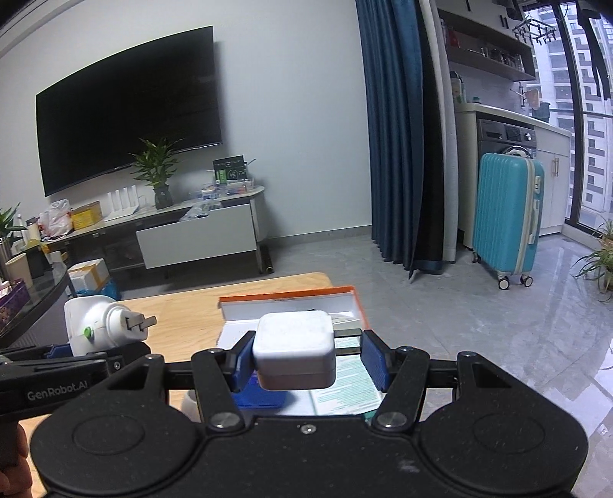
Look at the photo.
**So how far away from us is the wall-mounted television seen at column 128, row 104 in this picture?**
about 3.8 feet

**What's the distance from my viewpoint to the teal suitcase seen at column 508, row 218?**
about 3.1 feet

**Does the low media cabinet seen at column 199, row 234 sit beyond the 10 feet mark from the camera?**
no

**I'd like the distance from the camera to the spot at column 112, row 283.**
about 4.0 feet

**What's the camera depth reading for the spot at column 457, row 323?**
about 3.0 feet

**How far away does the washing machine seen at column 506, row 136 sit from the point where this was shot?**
about 3.8 feet

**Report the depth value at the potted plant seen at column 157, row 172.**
about 4.1 feet

